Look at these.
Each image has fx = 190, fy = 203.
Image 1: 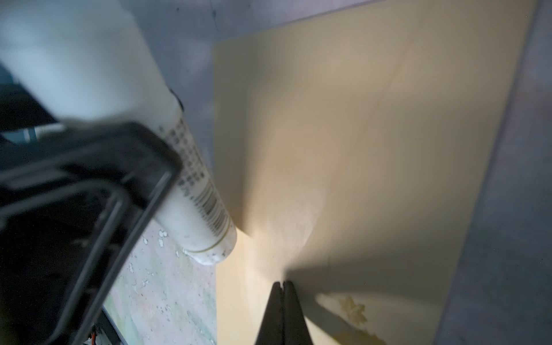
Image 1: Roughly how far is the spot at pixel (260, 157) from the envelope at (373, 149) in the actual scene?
Straight line: 4.9 cm.
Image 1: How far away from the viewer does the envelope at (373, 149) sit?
Roughly 6.7 cm.
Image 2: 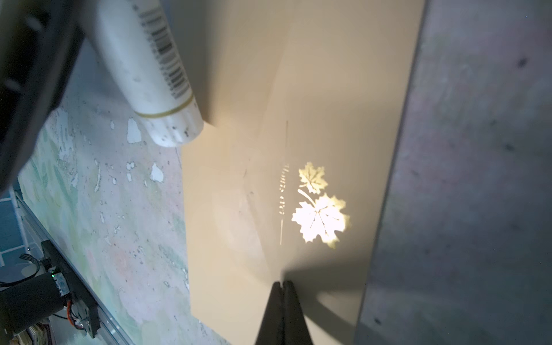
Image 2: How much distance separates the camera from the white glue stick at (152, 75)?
Depth: 6.9 cm.
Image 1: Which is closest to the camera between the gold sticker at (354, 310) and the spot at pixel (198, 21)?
The gold sticker at (354, 310) is closest.
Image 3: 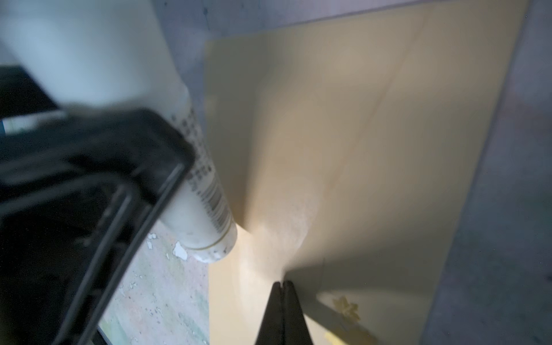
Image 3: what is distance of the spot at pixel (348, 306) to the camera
The depth is 8.3 cm.
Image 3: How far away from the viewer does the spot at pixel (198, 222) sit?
6.9 cm.
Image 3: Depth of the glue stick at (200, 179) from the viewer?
The glue stick at (200, 179) sits about 6.0 cm away.
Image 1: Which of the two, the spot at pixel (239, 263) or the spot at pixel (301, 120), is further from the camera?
I think the spot at pixel (239, 263).
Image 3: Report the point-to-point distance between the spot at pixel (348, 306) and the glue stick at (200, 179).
I'd say 7.7 cm.
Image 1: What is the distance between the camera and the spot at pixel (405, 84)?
Roughly 6.0 cm.
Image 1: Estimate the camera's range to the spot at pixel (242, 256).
Roughly 11.3 cm from the viewpoint.
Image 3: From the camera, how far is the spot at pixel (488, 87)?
Its depth is about 5.2 cm.
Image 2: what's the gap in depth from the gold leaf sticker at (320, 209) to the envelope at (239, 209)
The envelope at (239, 209) sits 2.3 cm further back.
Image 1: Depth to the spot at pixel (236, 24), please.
Looks like 9.0 cm.
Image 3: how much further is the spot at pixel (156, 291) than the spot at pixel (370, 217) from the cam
The spot at pixel (156, 291) is 10.2 cm farther back.
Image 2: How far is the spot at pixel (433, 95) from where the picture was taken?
Looks like 5.6 cm.
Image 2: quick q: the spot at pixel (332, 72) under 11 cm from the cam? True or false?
True.
